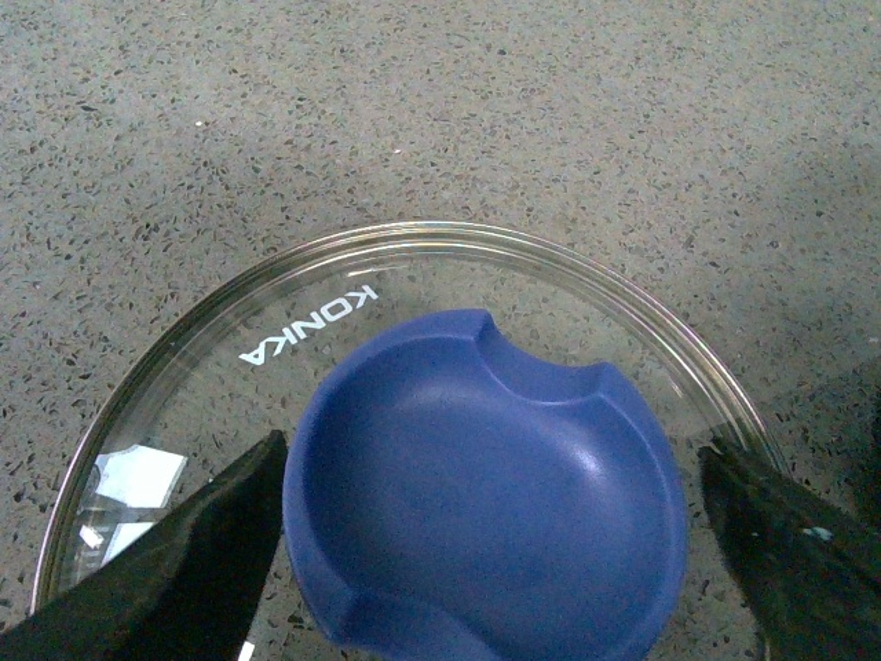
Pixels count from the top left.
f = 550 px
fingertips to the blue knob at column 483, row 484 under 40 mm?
yes

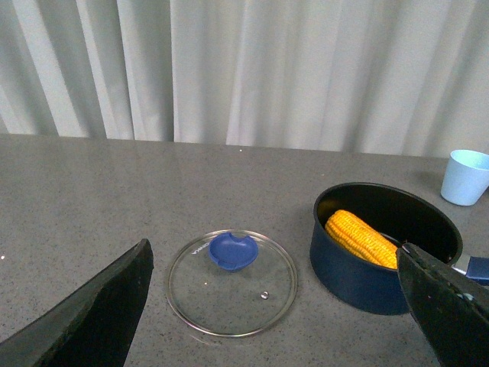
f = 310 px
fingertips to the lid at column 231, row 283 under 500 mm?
yes

